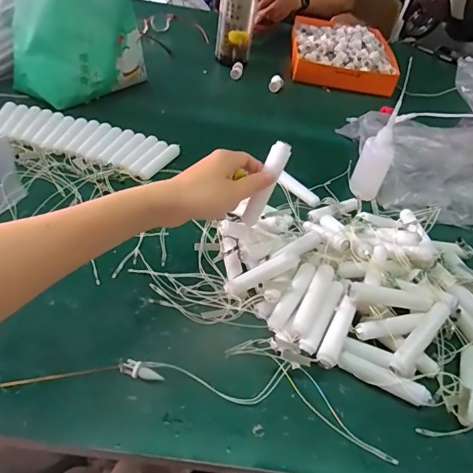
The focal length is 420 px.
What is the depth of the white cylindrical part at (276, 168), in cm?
42.7
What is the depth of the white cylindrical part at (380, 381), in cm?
41.4
